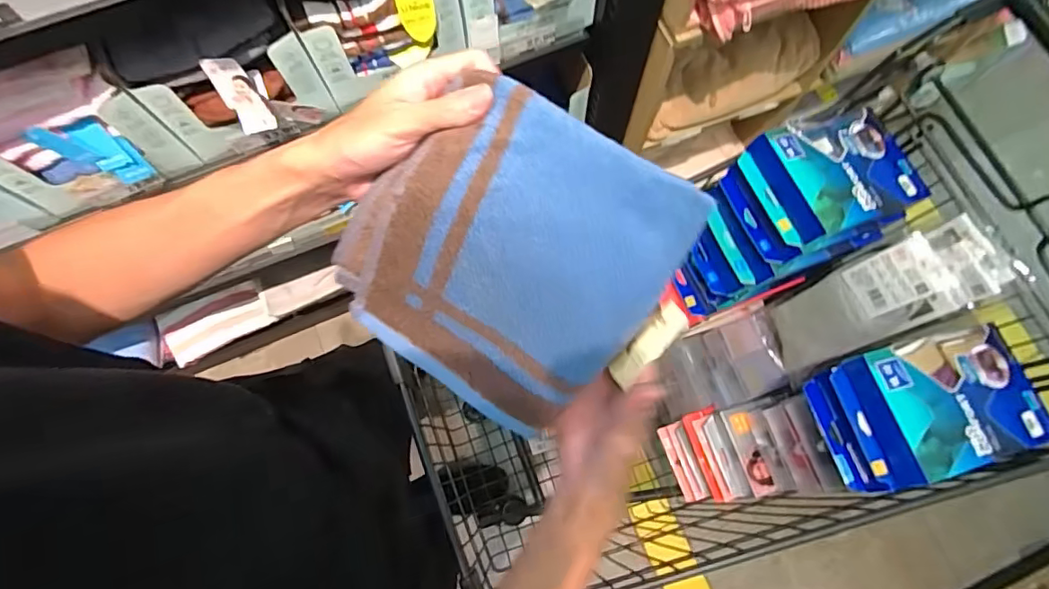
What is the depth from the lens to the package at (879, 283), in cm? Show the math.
Edges: (778, 337), (1005, 251)
Actual size across the line of sight ≈ 30.4 cm
Size in the image = √((1005 − 778)² + (337 − 251)²) = 243 px
Focal length ≈ 530 px
Distance from the camera = focal length × actual size ÷ size in the image = 530 × 30.4 ÷ 243 = 66.3 cm
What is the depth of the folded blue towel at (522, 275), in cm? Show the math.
Edges: (595, 130), (424, 371)
Actual size across the line of sight ≈ 17.6 cm
Size in the image = √((595 − 424)² + (371 − 130)²) = 296 px
Distance from the camera = focal length × actual size ÷ size in the image = 530 × 17.6 ÷ 296 = 31.5 cm
